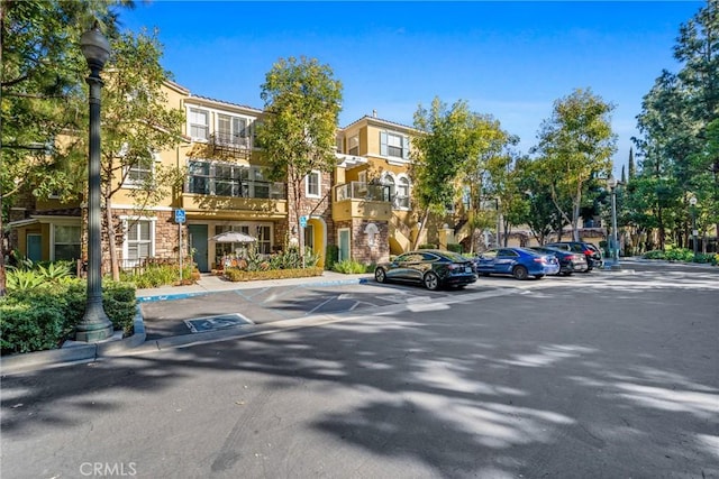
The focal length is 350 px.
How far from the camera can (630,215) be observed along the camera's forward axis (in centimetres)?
3462

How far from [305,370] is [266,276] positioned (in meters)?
11.3

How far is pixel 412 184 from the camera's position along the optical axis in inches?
941

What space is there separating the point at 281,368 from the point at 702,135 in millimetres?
36593

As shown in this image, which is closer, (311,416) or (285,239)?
(311,416)

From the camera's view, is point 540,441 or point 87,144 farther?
point 87,144

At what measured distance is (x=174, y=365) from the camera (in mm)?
5195

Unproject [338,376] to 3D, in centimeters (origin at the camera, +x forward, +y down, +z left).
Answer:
(467, 182, 28)

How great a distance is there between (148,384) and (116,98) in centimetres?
1092

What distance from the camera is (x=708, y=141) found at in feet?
76.5

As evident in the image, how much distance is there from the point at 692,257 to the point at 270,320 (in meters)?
32.1

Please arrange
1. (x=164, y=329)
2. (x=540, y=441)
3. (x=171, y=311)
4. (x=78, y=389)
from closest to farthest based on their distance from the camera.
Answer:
(x=540, y=441) → (x=78, y=389) → (x=164, y=329) → (x=171, y=311)

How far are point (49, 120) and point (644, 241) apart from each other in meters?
52.8

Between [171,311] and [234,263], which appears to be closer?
[171,311]

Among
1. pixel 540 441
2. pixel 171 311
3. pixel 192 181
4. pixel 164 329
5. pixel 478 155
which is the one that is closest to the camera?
pixel 540 441

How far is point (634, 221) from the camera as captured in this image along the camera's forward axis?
34.9 m

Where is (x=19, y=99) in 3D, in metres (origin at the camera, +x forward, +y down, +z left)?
(8.16, -3.26, 7.90)

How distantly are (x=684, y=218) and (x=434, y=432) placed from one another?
140 feet

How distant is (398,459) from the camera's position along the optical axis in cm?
286

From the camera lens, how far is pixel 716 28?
26906 millimetres

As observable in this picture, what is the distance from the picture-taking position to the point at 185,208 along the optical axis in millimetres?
16594

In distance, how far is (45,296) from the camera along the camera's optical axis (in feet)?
22.0

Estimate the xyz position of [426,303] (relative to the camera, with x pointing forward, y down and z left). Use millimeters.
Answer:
(10219, 1863, -1945)
